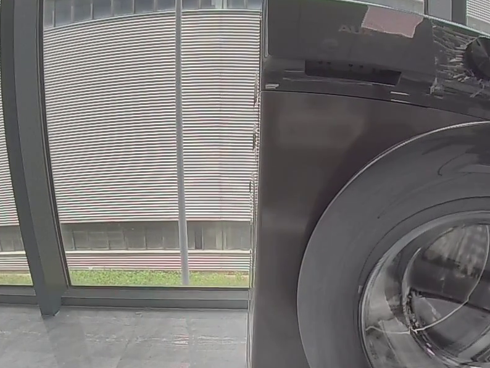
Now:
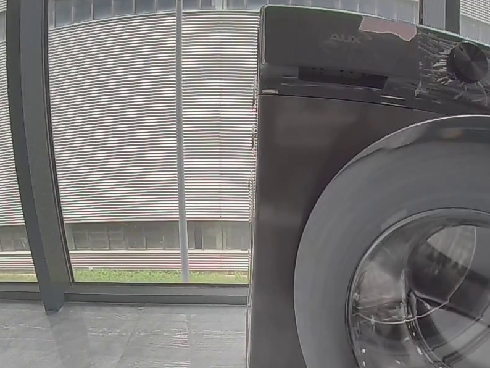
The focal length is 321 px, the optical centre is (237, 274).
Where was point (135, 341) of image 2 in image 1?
[133, 346]
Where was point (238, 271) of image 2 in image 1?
[239, 272]
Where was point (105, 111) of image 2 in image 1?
[103, 111]
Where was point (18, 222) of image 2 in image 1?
[16, 223]
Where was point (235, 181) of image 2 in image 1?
[236, 181]
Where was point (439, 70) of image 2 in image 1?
[455, 66]
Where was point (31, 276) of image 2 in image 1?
[28, 278]
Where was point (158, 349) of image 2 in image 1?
[157, 355]
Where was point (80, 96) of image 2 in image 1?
[77, 96]
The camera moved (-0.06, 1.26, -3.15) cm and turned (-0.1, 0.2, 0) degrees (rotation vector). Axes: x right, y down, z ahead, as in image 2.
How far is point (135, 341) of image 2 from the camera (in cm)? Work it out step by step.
Match in image 1: (133, 346)
Lens distortion: small
With the camera's turn undone = (133, 346) rotated by (0.1, -0.2, 0) degrees = (132, 345)
Disparity in y = 345 - 341 = 4 px, too small to triangulate
Estimated depth ~ 108.4 cm
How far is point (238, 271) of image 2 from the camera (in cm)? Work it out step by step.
Match in image 1: (239, 272)
Lens distortion: small
With the camera's turn undone = (239, 272) rotated by (0.1, -0.2, 0) degrees = (238, 271)
Disparity in x = 238 - 238 = 0 px, too small to triangulate
Estimated depth ~ 134.3 cm
